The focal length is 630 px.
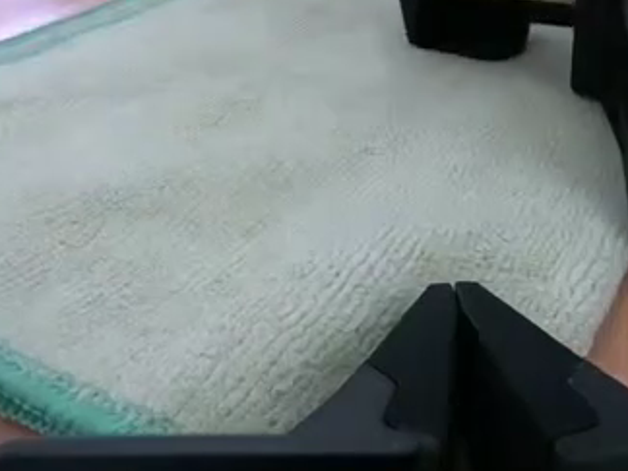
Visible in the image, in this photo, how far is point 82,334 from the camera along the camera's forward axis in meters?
0.122

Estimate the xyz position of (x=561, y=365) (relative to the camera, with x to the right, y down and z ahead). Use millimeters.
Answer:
(29, 15, 71)

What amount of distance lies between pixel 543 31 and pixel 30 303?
196 millimetres

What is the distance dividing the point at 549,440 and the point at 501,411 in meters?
0.017

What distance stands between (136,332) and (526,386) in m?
0.077

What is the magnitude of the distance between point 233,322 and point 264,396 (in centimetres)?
1.6

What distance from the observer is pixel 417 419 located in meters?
0.061

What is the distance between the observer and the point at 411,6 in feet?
0.692

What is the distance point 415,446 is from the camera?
3.6 centimetres

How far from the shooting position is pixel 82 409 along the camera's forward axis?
111 mm

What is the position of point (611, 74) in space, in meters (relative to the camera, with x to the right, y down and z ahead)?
(0.080, -0.043, 0.158)

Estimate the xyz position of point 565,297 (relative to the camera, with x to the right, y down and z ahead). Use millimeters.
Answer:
(47, 12, 114)

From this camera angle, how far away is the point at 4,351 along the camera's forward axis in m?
0.122

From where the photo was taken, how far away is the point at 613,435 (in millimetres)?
56

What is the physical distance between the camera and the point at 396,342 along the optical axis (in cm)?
8.1

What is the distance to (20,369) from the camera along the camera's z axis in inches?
4.68

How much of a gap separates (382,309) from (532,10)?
0.130 m
